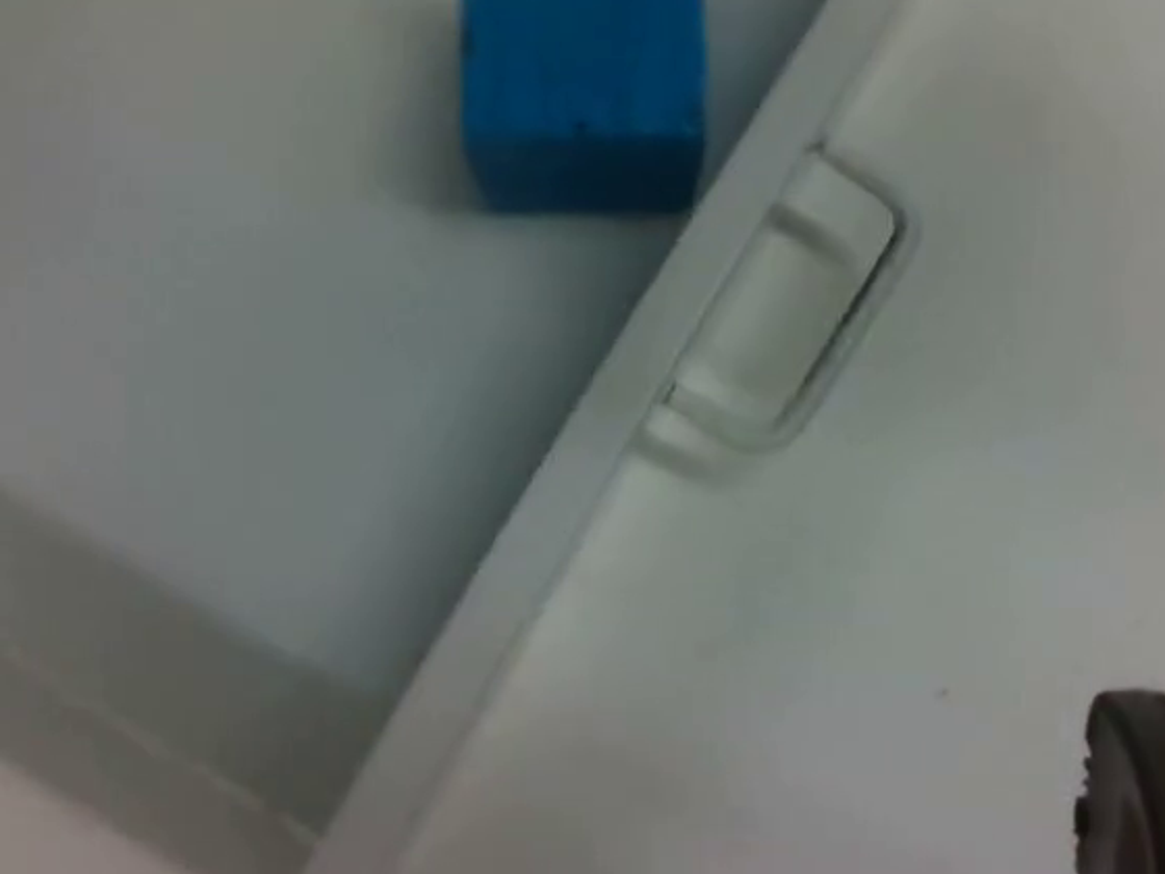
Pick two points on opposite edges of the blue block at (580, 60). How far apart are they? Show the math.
Real span ≈ 5.0 cm
Opposite edges: (462, 60), (704, 60)
Apparent span = 704 − 462 = 242 px
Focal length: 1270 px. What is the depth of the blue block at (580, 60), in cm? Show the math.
Distance from the camera = focal length × real span / apparent span = 1270 × 5.0 / 242 = 26.2 cm
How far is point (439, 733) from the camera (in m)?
0.283
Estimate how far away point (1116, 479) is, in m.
0.288
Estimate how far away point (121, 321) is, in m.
0.312
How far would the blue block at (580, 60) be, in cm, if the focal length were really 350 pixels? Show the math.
Distance from the camera = focal length × real span / apparent span = 350 × 5.0 / 242 = 7.2 cm
